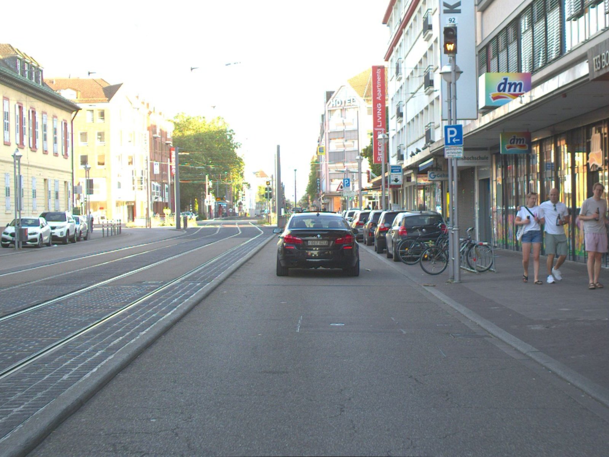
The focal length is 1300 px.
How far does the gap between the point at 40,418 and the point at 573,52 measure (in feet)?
83.4

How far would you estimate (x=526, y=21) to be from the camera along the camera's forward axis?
39.2 m

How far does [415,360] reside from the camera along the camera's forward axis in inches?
530

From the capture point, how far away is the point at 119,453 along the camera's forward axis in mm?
8195

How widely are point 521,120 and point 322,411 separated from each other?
878 inches

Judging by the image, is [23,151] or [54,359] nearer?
[54,359]

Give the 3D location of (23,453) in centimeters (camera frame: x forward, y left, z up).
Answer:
(782, 168, -133)

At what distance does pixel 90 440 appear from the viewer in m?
8.57

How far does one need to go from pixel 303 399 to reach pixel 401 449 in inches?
95.2

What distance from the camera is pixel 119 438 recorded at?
8709 mm

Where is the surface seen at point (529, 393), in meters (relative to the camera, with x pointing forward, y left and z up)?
(10.99, -1.90, -1.38)

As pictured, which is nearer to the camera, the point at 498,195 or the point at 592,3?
the point at 592,3

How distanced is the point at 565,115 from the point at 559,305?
10.6 metres

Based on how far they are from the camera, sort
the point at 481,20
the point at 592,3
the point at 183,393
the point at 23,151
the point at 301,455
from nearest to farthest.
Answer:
the point at 301,455 < the point at 183,393 < the point at 592,3 < the point at 481,20 < the point at 23,151

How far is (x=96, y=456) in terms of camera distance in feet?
26.7

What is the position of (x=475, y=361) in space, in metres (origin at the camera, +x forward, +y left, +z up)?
(13.34, -1.75, -1.35)

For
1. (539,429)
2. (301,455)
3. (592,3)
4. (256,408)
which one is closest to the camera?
(301,455)

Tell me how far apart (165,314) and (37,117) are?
200 feet

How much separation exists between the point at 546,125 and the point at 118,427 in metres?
25.5

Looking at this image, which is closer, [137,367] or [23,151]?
[137,367]

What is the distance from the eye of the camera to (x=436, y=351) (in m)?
14.2

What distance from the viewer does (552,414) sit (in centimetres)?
969

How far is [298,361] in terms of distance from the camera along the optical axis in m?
13.2
